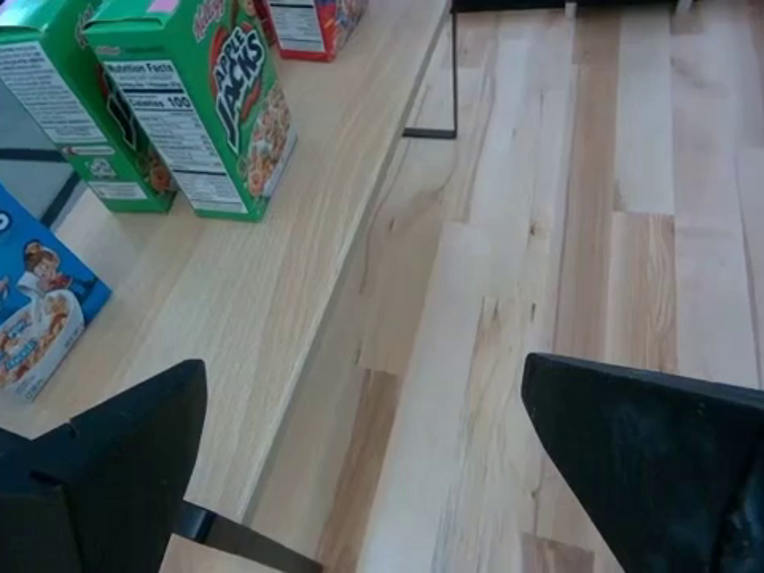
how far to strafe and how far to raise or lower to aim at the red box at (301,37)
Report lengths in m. 0.021 m to the left, then 0.099 m up
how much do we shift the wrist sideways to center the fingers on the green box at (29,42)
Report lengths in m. 0.138 m to the left
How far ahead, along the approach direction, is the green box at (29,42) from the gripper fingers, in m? 0.154 m
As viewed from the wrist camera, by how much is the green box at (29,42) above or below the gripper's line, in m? 0.082 m up
